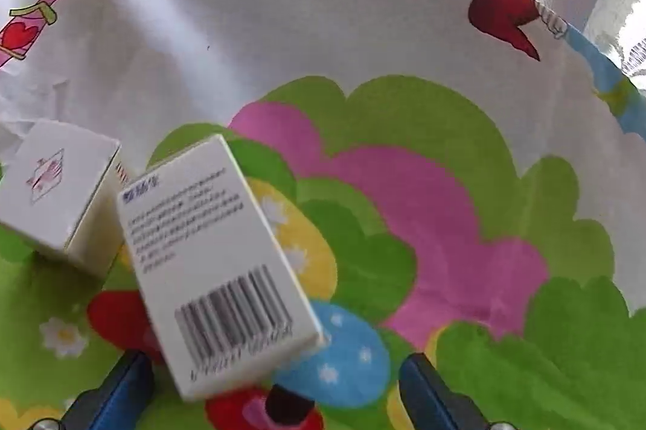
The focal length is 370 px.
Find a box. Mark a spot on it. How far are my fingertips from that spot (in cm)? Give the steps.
Where the fingertips would meet: at (279, 356), depth ≈ 12.9 cm
Box: at (229, 309), depth ≈ 9.0 cm
Forward = object depth - fingertip depth = 9.0 - 12.9 = -3.9 cm
Right of the fingertips ≈ -1.3 cm
Down from the fingertips ≈ -2.3 cm
Total distance = √(forward² + right² + down²) = √((-3.9)² + (-1.3)² + (-2.3)²) = 4.7 cm
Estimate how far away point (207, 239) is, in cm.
9.6
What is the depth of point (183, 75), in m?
0.148
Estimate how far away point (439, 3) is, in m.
0.132
